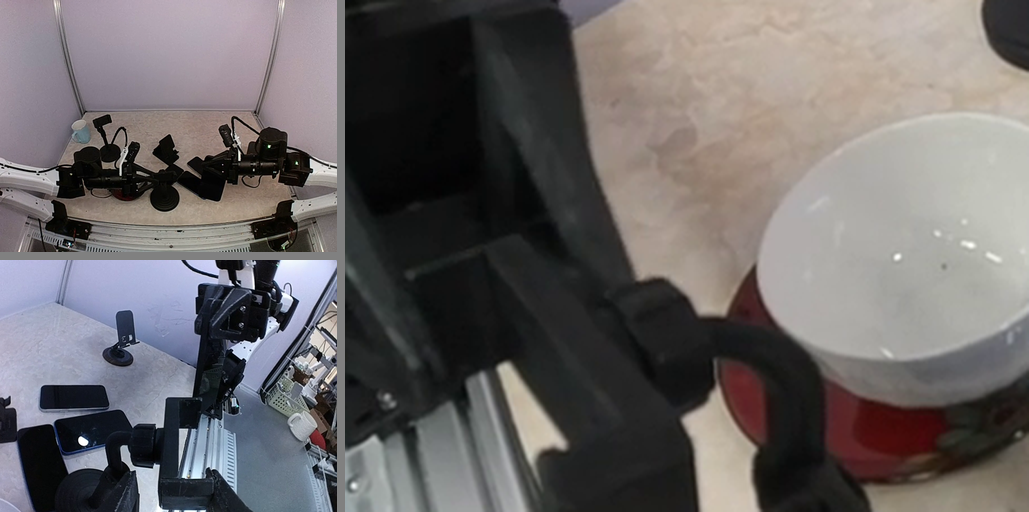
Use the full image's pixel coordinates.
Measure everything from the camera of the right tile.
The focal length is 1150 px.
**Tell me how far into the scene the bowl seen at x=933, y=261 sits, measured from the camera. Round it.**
44 centimetres

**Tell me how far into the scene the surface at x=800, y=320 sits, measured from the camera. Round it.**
40 centimetres

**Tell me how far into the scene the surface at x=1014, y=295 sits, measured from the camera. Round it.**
42 centimetres

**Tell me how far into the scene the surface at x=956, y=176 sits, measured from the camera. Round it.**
43 centimetres

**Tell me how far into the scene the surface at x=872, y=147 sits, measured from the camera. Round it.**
43 centimetres

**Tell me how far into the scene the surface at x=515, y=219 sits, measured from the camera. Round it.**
27 centimetres

